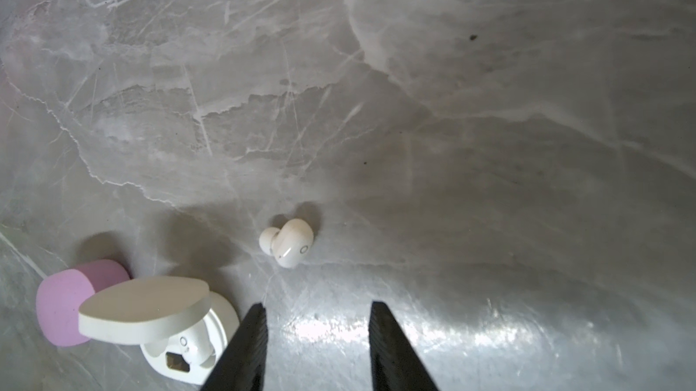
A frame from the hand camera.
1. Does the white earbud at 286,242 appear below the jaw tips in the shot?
No.
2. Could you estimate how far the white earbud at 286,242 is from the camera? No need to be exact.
Roughly 13cm.
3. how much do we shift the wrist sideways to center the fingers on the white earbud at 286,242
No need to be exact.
Something like 1cm left.
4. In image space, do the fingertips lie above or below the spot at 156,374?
The fingertips appear above the spot at 156,374 in the picture.
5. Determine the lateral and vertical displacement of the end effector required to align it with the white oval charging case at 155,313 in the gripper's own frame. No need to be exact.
Go 6cm left and 2cm down.
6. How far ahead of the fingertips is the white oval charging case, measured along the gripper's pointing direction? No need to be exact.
Around 2cm to go.
